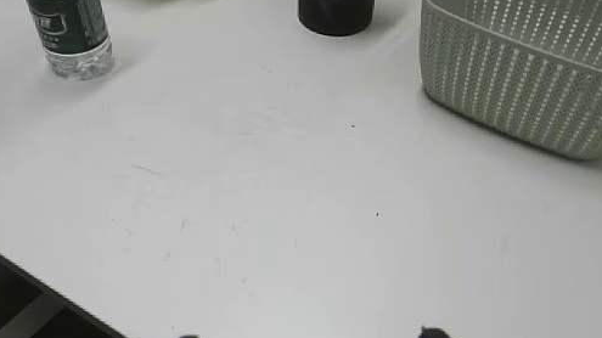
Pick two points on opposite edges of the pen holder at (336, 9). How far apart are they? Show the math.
Actual size ~ 7.4 cm
Edges: (298, 10), (372, 10)
Size in pixels = 372 - 298 = 74 px
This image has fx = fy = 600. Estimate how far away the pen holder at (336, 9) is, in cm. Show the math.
Depth = focal length * actual size / size in pixels = 600 * 7.4 / 74 = 60.0 cm
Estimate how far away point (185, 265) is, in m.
0.41
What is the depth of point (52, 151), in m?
0.48
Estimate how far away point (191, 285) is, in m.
0.40
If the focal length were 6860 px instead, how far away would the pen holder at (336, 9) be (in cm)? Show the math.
Depth = focal length * actual size / size in pixels = 6860 * 7.4 / 74 = 686.0 cm
